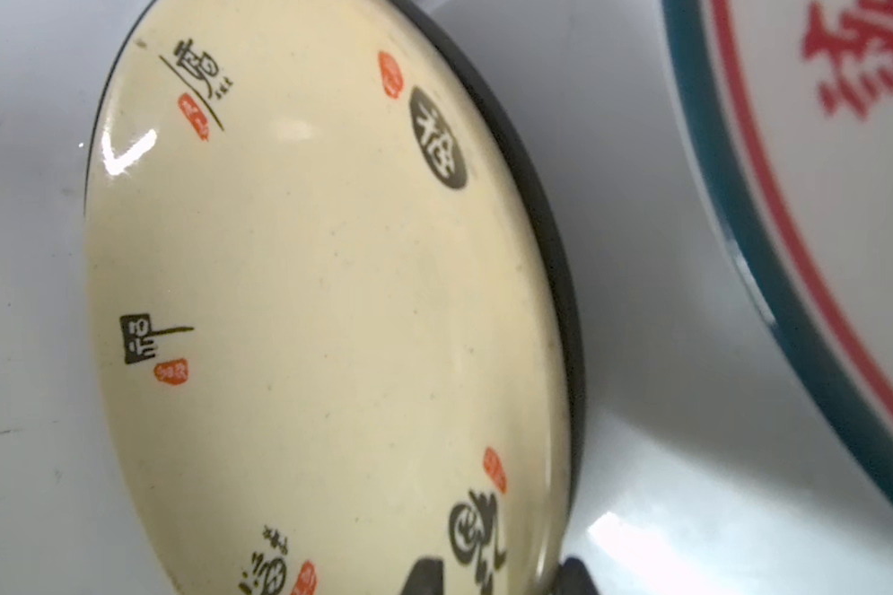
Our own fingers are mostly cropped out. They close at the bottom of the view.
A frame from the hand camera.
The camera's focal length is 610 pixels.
| wrist-cam vertical offset from the tool axis to the cream-yellow plate @ (328,343) (centimetres; count up as positive) | 0.6 |
| the cream-yellow plate @ (328,343) offset left or right of the gripper (centimetres; count right as positive) | -3.6 |
| camera range to the cream-yellow plate @ (328,343) (centimetres) | 13.8 |
